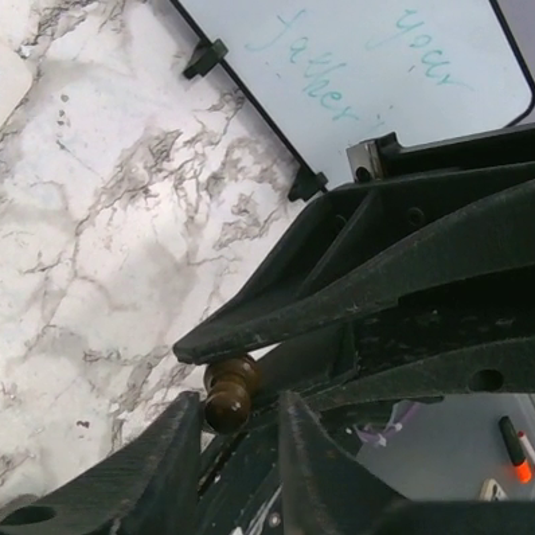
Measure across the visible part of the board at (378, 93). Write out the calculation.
True size ≈ 26.5 cm
Opposite edges: (246, 93), (534, 93)
Size in pixels = 534 − 246 = 288 px
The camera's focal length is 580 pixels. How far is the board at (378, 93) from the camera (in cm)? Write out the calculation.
Depth = focal length × true size / size in pixels = 580 × 26.5 / 288 = 53.4 cm
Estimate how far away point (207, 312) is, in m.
0.490
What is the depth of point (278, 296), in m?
0.168
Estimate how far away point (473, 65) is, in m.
0.513
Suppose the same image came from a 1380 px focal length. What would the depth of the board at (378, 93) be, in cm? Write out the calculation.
Depth = focal length × true size / size in pixels = 1380 × 26.5 / 288 = 127.0 cm
